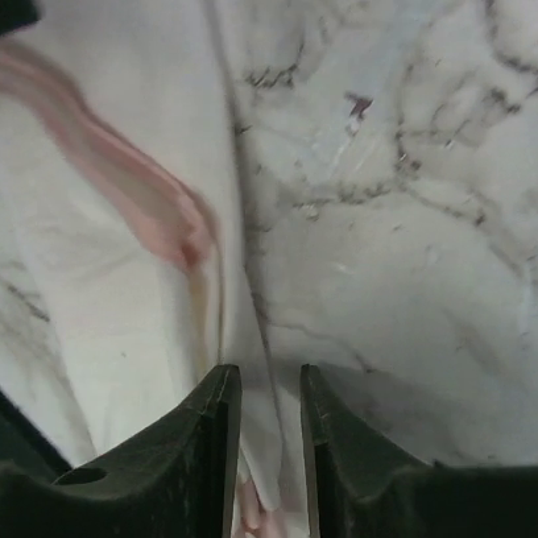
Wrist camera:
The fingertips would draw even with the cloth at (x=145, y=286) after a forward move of 2.7 cm.
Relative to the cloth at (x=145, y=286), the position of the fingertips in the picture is lower.
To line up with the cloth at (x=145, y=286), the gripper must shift left.
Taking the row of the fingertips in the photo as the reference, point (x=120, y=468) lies below it.
